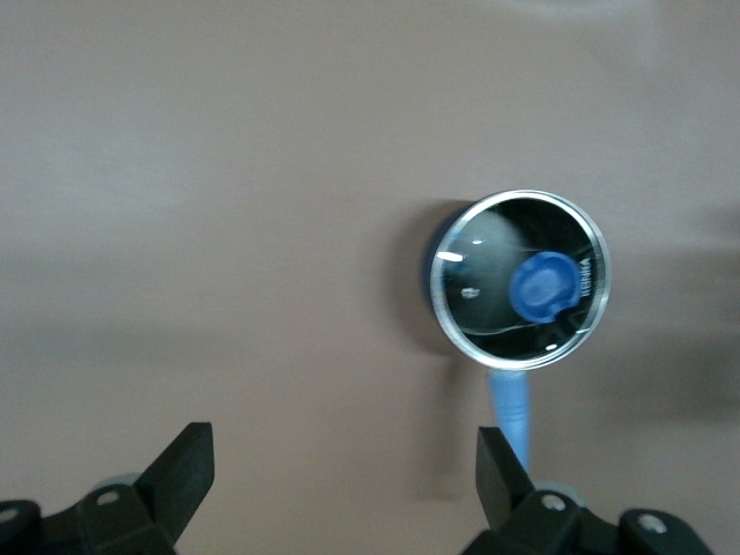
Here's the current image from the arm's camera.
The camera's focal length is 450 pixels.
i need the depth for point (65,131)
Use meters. Somewhere near 0.454 m.
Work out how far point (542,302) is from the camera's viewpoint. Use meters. 0.380 m or so.
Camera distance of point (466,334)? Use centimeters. Its depth is about 47.7 cm.
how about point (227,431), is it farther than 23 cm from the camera Yes
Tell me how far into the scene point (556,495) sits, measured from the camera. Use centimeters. About 10.6 cm.
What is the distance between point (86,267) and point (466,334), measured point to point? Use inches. approx 16.1 in
